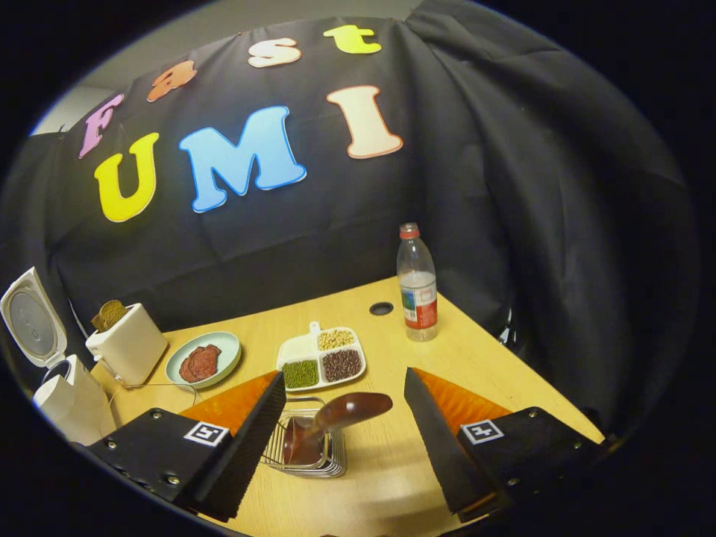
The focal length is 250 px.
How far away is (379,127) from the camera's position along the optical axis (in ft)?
1.950

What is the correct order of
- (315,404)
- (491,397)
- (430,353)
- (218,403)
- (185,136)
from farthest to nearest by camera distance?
1. (185,136)
2. (430,353)
3. (315,404)
4. (491,397)
5. (218,403)

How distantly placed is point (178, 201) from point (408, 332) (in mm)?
741

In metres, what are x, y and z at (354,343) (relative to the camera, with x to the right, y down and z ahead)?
(-0.005, 0.152, 0.410)

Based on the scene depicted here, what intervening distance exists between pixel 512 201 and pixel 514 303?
1.088ft

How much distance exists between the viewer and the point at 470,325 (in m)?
0.396

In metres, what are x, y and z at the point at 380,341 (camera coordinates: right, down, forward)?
(0.042, 0.151, 0.420)

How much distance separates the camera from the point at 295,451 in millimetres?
146

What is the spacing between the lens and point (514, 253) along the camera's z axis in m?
0.552

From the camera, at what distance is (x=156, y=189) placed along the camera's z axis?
20.31 inches

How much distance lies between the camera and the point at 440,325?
1.382 feet

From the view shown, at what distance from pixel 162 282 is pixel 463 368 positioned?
2.888 ft

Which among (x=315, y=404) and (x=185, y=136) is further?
(x=185, y=136)

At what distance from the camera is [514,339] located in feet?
1.994

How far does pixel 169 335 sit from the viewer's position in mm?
563

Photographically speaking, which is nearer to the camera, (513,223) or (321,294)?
(513,223)

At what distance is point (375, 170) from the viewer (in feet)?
2.081

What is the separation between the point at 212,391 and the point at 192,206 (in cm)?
57.3

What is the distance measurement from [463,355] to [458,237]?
43.7 centimetres

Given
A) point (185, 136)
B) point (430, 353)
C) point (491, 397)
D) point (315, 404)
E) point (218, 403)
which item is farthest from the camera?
point (185, 136)

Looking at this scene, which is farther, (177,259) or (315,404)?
(177,259)

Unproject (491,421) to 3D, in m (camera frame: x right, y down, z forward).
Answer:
(0.056, 0.069, 0.066)

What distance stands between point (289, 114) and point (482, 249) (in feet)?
2.350
